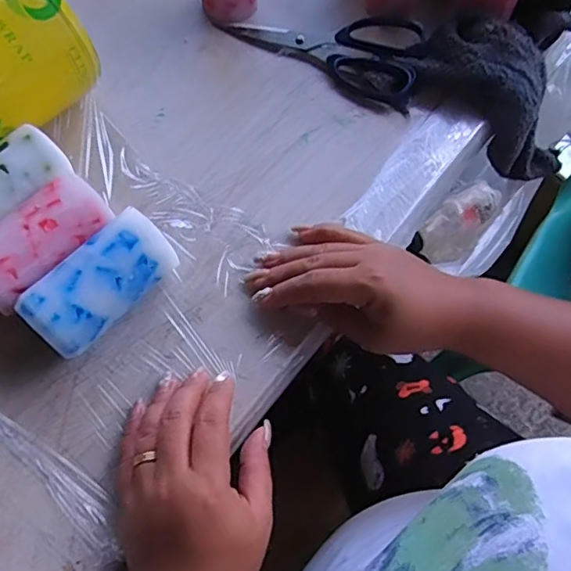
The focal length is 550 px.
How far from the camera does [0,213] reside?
0.360 meters

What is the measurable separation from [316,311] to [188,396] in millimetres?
104

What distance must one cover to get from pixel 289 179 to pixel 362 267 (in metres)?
0.118

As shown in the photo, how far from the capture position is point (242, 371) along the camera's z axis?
1.198ft

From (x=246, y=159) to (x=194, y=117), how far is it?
62 mm

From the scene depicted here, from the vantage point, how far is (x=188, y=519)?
0.284 metres

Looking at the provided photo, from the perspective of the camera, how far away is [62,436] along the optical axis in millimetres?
342

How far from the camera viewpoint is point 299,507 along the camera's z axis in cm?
60.6

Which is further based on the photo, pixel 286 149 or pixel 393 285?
pixel 286 149

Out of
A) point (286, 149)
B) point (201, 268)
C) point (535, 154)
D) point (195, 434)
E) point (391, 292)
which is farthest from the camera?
point (535, 154)

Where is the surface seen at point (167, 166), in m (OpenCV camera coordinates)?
(-0.093, -0.094, 0.431)

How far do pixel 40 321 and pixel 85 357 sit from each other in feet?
0.169

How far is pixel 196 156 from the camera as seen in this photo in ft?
1.433

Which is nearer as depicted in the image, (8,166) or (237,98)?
(8,166)

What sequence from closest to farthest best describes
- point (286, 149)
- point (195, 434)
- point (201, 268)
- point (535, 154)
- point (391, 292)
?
point (195, 434)
point (391, 292)
point (201, 268)
point (286, 149)
point (535, 154)

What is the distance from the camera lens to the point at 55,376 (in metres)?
0.358

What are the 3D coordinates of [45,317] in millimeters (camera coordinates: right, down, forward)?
(-141, 19, 321)

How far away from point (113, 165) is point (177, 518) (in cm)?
27.0

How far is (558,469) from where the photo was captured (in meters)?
0.244

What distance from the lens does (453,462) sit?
49.3 cm

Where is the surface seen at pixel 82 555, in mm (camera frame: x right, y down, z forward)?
(-118, 157, 317)

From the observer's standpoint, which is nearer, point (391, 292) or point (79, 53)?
point (391, 292)

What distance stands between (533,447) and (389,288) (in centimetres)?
12.2
